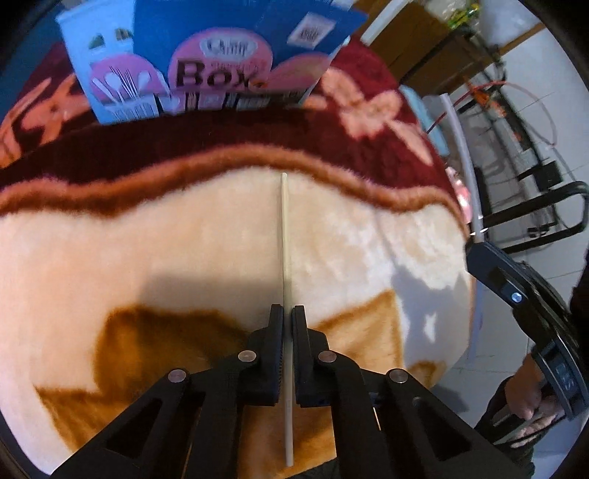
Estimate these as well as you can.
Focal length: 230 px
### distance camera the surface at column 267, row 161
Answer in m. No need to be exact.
0.15 m

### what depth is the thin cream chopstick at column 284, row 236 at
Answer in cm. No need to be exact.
14 cm

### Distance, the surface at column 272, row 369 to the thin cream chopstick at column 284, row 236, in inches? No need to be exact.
3 in

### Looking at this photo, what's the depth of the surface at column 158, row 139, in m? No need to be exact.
0.12 m

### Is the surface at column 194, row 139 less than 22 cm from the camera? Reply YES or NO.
YES

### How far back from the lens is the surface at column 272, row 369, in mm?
76 mm

